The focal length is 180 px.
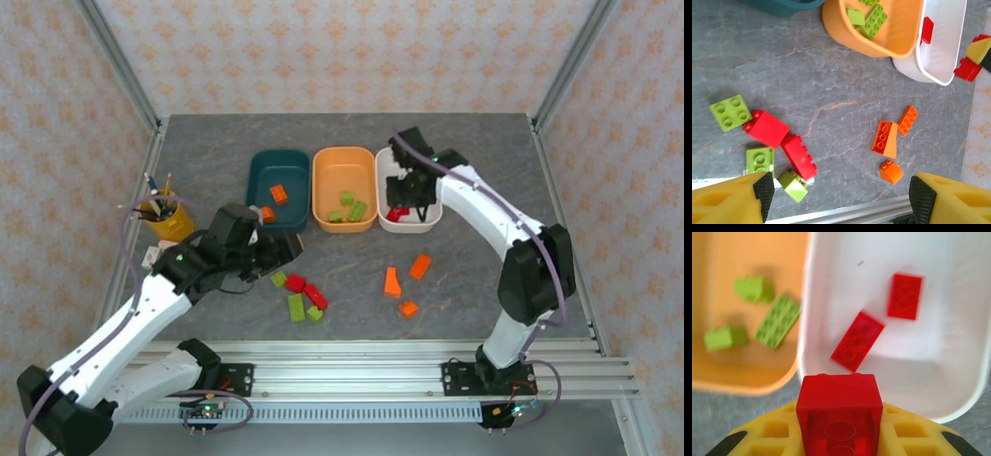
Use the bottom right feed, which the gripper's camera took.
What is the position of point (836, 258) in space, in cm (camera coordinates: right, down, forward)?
(-0.8, -9.8, 21.4)

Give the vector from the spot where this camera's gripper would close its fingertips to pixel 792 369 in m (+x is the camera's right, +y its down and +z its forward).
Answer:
(-0.047, -0.011, 0.072)

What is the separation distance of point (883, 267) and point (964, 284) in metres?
0.089

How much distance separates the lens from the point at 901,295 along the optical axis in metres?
0.193

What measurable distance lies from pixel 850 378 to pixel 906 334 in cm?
15.6

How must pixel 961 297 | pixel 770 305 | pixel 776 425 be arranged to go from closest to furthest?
pixel 776 425 < pixel 961 297 < pixel 770 305

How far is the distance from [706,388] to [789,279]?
148mm

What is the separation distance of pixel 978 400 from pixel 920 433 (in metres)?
0.206

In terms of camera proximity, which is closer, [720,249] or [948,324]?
[948,324]

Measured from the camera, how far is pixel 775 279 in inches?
8.97

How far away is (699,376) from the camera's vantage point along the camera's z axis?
184 mm

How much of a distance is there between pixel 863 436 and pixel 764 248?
24.6 centimetres

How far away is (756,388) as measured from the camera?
0.555 feet

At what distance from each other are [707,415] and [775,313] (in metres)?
0.170

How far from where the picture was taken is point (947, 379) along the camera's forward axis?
0.623ft

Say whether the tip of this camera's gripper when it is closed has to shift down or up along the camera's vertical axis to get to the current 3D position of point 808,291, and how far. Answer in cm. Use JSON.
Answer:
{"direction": "up", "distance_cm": 7.9}

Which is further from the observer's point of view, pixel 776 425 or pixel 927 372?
pixel 927 372

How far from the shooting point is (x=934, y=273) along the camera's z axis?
0.211 meters

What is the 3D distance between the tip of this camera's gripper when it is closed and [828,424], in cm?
2.6

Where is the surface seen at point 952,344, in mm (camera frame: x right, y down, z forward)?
(120, 2, 199)

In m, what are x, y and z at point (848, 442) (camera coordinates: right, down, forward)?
(0.002, 0.039, 0.071)

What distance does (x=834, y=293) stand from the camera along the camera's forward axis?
0.713 feet

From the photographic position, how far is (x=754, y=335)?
0.725 ft

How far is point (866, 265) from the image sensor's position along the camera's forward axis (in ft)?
0.709

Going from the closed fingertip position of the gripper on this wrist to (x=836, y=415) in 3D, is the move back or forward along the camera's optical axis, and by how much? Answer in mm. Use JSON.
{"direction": "back", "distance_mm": 27}

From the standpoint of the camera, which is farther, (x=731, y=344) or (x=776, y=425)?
(x=731, y=344)

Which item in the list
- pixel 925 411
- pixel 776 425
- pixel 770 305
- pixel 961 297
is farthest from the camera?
pixel 770 305
